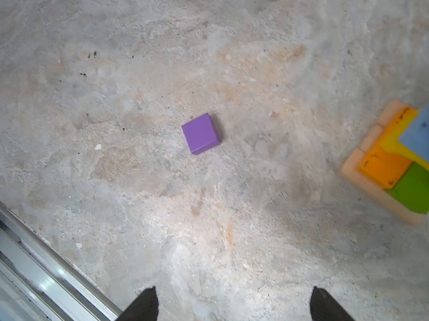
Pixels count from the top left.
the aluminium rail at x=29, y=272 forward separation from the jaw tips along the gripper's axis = 12 centimetres
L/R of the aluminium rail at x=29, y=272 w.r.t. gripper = Left
